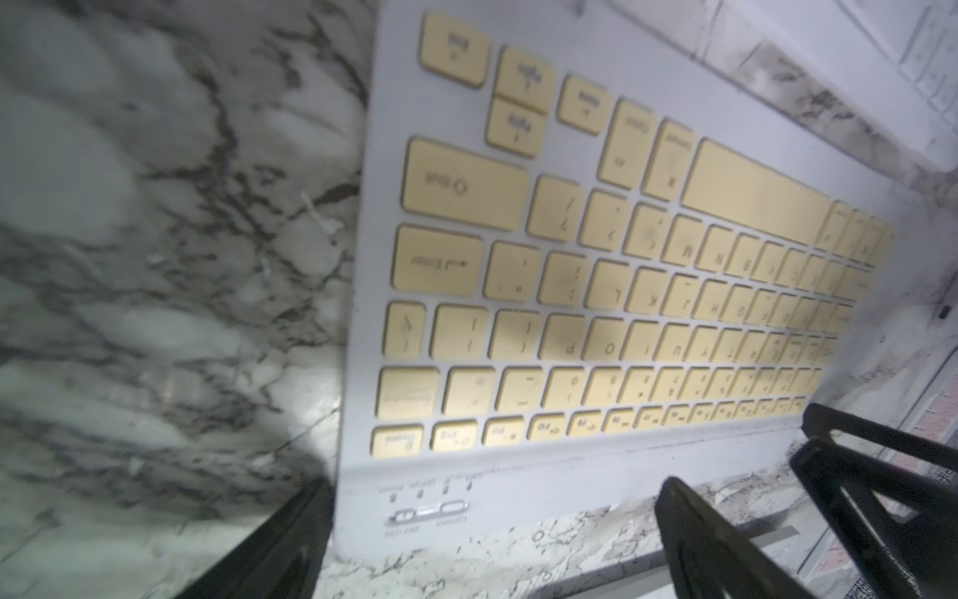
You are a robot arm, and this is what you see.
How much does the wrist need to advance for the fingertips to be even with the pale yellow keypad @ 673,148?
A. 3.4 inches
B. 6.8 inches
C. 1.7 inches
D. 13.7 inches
C.
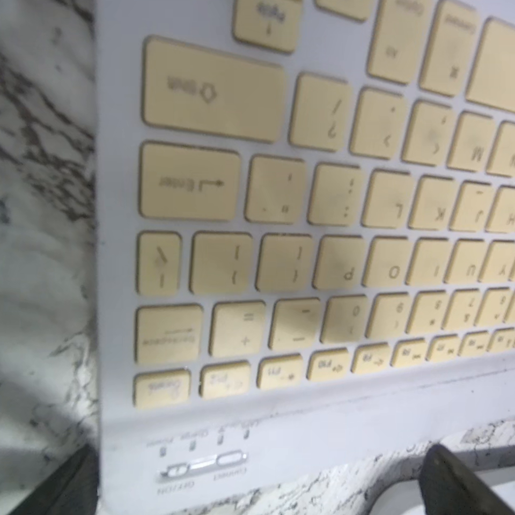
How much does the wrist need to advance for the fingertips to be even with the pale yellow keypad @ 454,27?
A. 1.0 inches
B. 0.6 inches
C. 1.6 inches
C.
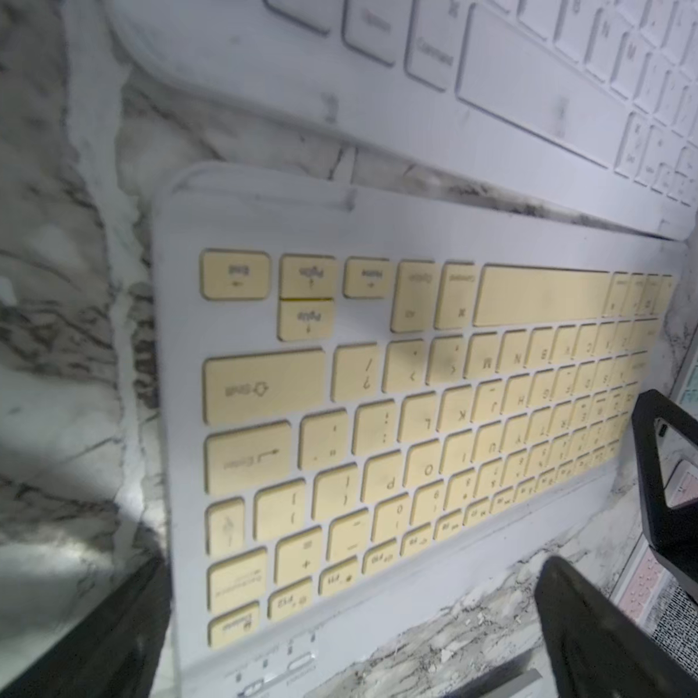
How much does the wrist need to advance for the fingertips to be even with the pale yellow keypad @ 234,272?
0.6 inches
